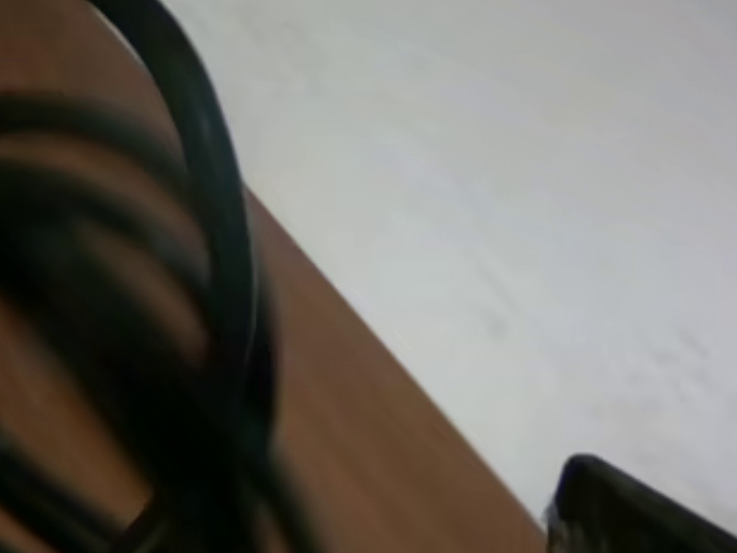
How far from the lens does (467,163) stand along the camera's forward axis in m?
0.572

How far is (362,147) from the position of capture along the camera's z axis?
23.95 inches

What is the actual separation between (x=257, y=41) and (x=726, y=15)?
1.063 feet

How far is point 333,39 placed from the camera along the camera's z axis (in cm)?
57.8

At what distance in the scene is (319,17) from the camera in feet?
1.887

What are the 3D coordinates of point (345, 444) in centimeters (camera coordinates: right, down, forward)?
(-2.0, 12.6, 60.7)

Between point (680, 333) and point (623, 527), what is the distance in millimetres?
496

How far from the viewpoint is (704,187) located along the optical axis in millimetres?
505

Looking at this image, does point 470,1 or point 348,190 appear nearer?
point 470,1

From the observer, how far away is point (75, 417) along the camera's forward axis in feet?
1.574

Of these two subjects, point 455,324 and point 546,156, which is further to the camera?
point 455,324

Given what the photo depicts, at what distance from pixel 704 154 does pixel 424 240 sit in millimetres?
200

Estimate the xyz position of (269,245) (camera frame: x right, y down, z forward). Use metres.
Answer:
(-0.086, -0.027, 0.663)

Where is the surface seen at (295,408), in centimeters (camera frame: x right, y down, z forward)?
(-5.7, 9.9, 59.5)

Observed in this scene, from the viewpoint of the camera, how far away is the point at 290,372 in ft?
2.000

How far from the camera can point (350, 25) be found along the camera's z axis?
56.6cm

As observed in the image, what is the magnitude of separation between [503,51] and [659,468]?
1.028 ft

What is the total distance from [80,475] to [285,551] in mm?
150

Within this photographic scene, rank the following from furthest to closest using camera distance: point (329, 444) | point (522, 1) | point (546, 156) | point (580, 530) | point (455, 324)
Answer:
point (455, 324), point (329, 444), point (546, 156), point (522, 1), point (580, 530)

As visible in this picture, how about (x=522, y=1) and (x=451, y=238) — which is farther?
(x=451, y=238)

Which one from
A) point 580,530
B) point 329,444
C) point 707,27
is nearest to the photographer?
point 580,530

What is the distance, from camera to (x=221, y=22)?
0.621 meters

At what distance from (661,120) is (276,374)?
313mm
